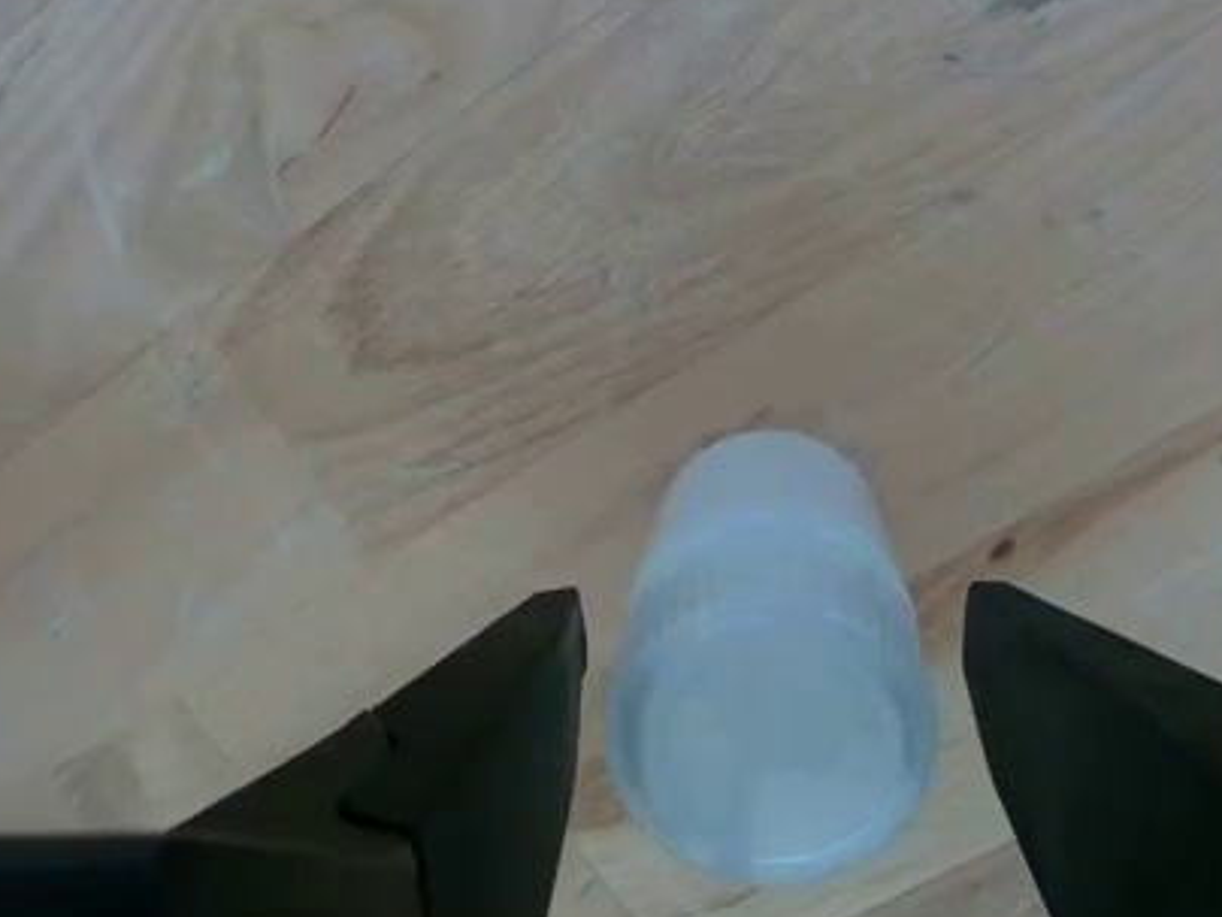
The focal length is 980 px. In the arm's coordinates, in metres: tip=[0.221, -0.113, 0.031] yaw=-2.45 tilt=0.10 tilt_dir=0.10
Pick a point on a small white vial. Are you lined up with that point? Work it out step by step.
Small white vial: at (769, 664)
Where the gripper would land: (776, 616)
Offset right in the picture ≈ -0.001 m
Offset up in the picture ≈ 0.001 m
Picture right, in the arm's axes = (cos(yaw), sin(yaw)) = (cos(-2.45), sin(-2.45)) = (-0.770, -0.638)
Picture up, in the arm's axes = (-sin(yaw), cos(yaw)) = (0.638, -0.770)
Move = offset right × picture right + offset up × picture up = -0.001 × (-0.770, -0.638) + 0.001 × (0.638, -0.770) = (0.001, 0.000) m
Target = tip + move = (0.221, -0.113) + (0.001, 0.000) = (0.222, -0.113) m
Length of the move = √(0.001² + 0.000²) = 0.001 m
Lined up (within 0.02 m)? 0.001 < 0.02, so yes
